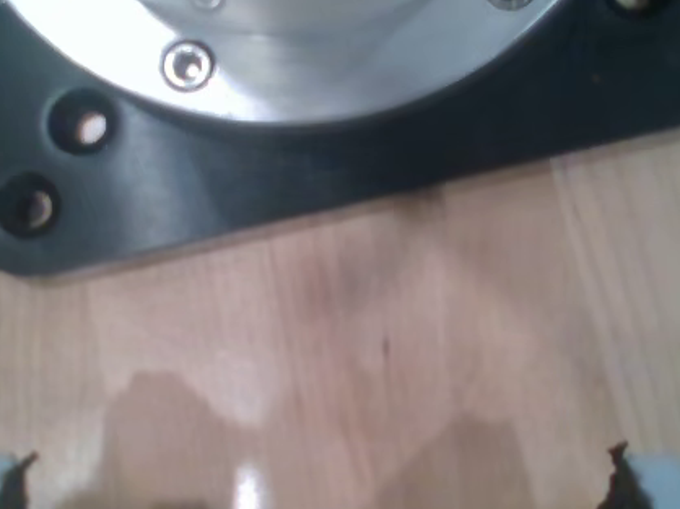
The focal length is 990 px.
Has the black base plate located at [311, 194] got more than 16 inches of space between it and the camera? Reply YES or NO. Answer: NO
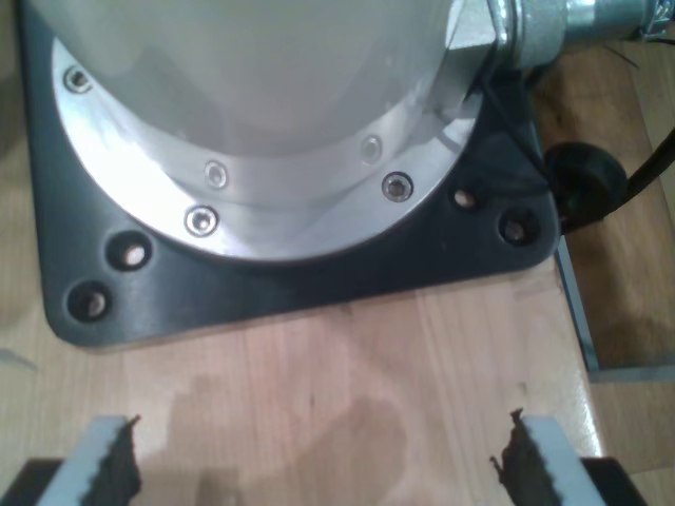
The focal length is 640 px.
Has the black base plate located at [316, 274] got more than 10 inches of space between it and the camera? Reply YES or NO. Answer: NO
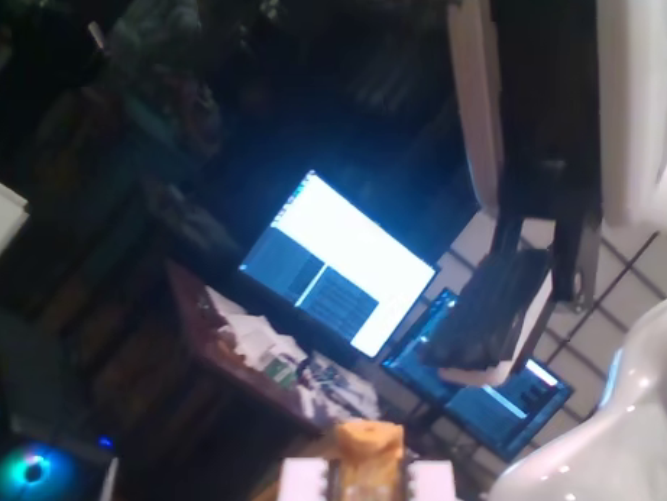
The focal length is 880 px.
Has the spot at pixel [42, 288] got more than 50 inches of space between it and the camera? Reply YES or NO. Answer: YES
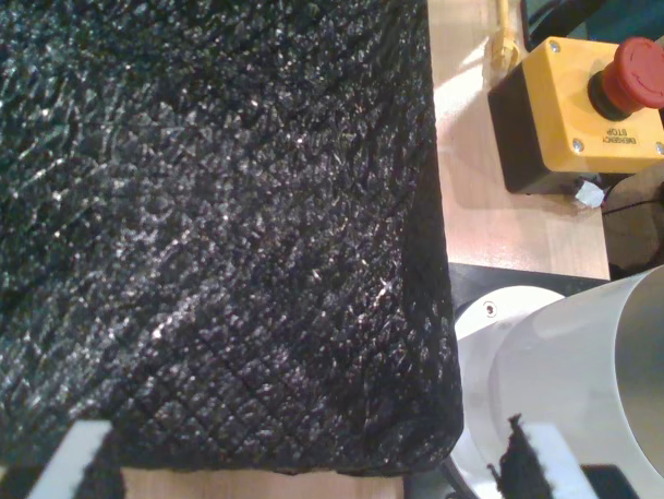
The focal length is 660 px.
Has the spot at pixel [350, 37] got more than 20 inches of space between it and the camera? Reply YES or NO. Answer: NO
